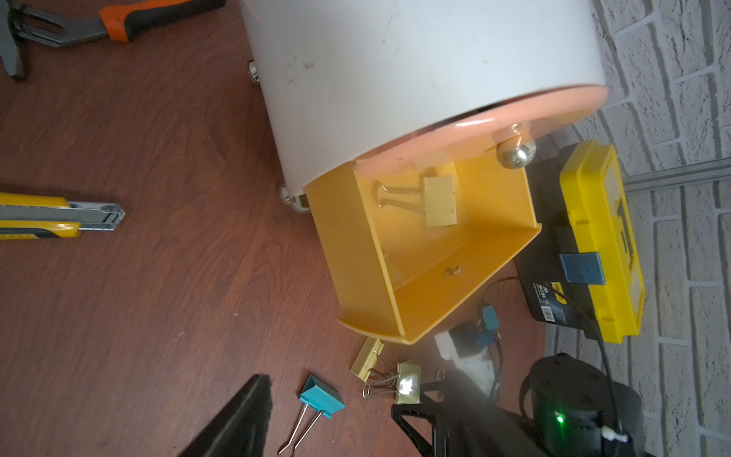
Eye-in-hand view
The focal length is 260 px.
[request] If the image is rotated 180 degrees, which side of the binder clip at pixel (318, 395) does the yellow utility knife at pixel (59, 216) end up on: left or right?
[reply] right
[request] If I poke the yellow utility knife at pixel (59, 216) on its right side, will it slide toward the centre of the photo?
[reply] no
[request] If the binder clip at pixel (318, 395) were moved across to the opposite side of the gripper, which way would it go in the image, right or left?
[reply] right
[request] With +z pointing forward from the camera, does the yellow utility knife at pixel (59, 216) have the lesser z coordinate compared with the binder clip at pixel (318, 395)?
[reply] yes
